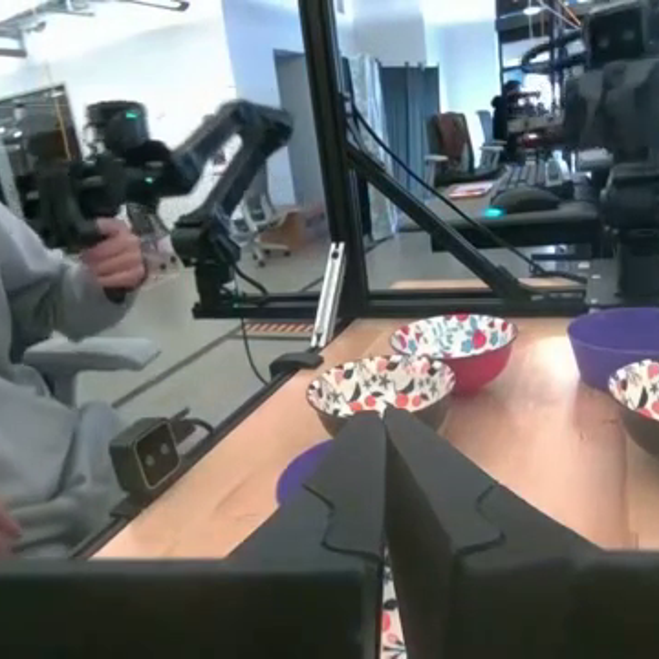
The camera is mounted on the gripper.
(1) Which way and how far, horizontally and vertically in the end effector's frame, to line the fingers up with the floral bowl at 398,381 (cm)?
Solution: right by 5.1; down by 16.7
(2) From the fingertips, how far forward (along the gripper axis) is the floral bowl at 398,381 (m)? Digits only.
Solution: 0.380
